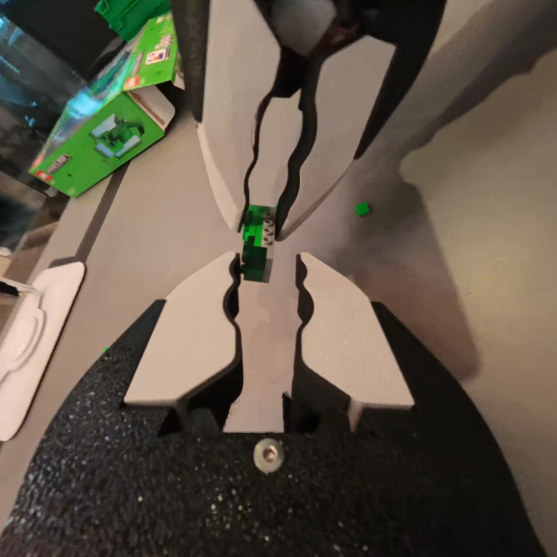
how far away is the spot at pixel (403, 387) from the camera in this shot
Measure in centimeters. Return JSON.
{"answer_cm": 6.8}
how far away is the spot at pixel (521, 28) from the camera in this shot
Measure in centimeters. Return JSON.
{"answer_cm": 18.4}
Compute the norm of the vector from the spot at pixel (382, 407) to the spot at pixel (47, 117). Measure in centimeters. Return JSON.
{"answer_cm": 394.0}
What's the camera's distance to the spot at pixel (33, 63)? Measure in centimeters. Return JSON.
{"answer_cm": 247.2}
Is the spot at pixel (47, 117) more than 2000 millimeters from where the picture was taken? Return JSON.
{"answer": true}
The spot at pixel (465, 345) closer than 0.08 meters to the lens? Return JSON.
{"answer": false}
